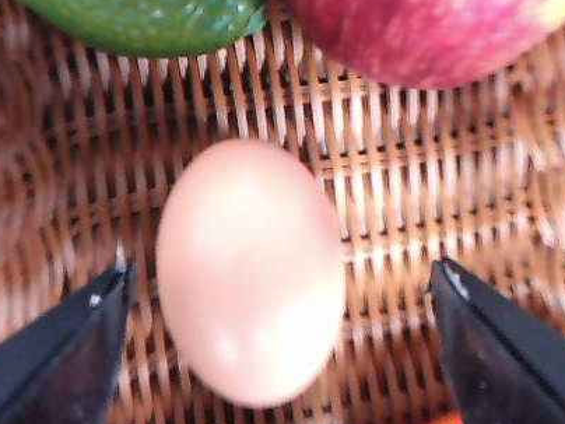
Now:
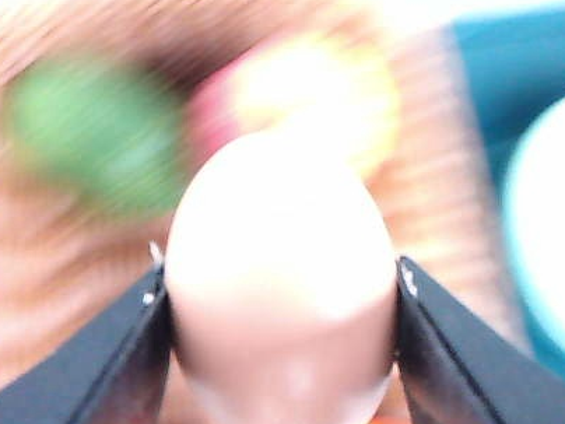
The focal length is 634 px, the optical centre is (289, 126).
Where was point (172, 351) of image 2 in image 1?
on the gripper
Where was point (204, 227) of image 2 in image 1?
moved
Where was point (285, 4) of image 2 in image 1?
out of view
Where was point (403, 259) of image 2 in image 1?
on the gripper
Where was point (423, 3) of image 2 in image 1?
out of view
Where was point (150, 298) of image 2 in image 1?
on the gripper
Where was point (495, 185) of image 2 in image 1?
out of view
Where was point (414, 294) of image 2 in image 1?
on the gripper
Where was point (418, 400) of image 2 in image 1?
on the gripper
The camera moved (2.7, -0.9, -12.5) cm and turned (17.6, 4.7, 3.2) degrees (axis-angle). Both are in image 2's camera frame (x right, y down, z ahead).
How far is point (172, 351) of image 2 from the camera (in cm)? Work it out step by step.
Match in image 1: it moves with the camera, so can't triangulate
Estimated depth ≈ 11.5 cm
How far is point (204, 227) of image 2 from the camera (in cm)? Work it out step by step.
Match in image 1: it moved, so can't triangulate
Estimated depth ≈ 10.6 cm
